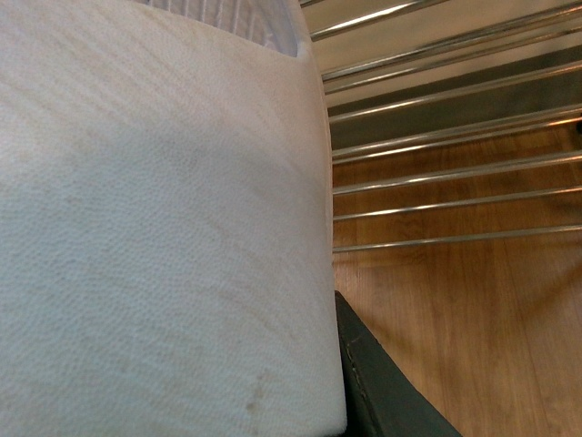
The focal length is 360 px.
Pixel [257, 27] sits 8.0cm from the camera.
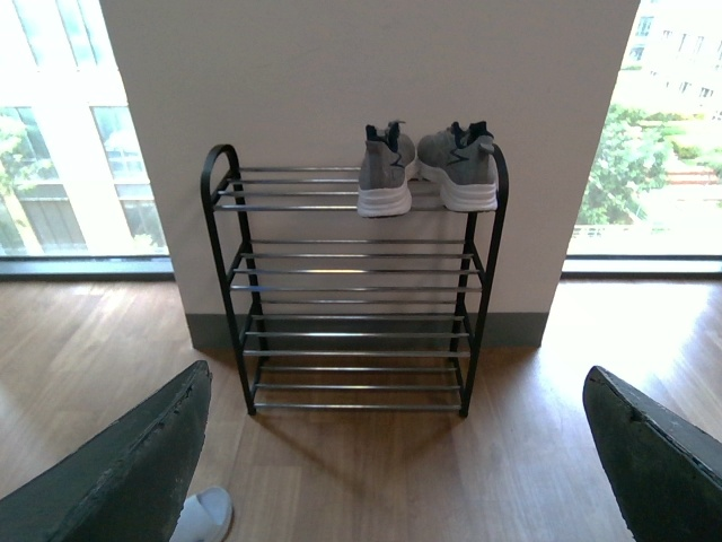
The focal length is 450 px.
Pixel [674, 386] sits 106.5cm from the camera.
